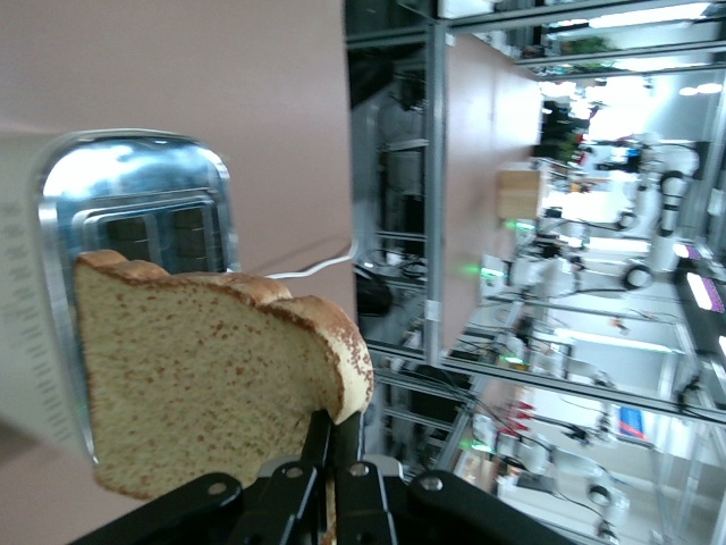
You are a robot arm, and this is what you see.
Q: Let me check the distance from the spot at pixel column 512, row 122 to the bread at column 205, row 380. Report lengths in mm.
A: Around 2411 mm, point to point.
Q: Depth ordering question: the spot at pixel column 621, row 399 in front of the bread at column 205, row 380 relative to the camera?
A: No.
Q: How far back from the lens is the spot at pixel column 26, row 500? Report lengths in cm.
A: Roughly 42.0 cm.
